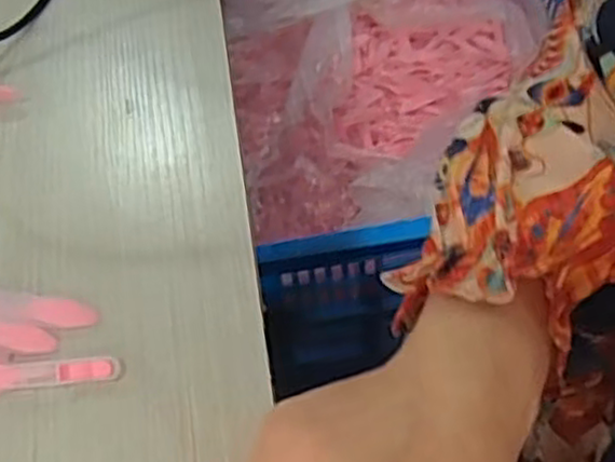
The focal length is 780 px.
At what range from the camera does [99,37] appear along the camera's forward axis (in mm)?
453

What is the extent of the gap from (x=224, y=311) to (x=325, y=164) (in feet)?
1.90

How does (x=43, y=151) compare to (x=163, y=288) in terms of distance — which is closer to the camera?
(x=163, y=288)

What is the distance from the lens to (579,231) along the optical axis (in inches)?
11.93

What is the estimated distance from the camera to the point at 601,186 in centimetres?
30.2

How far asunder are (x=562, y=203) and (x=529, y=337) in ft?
0.20

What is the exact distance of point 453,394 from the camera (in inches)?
10.52

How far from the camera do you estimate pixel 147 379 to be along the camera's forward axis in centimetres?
33.5

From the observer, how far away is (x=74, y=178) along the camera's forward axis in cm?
39.4

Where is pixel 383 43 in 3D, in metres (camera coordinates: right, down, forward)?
(0.097, -0.241, 1.014)

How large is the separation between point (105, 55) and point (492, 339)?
282 mm

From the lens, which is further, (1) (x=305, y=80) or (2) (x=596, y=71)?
(1) (x=305, y=80)

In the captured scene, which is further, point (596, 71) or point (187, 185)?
point (187, 185)

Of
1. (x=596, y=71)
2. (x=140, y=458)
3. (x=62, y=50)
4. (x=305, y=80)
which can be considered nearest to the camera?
(x=140, y=458)

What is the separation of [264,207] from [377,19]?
316mm

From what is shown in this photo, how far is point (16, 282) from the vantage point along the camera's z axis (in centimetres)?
36.1

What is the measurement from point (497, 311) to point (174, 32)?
0.27m

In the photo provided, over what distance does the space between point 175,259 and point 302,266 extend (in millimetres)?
422

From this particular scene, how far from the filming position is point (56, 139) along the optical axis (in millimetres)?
412

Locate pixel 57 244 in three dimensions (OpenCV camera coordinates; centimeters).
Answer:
(-12.1, 0.7, 36.9)

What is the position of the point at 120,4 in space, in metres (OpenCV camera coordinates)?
(-0.114, -0.137, 0.464)

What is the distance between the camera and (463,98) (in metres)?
0.96

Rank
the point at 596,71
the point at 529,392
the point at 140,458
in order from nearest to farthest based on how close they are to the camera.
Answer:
the point at 529,392 < the point at 140,458 < the point at 596,71
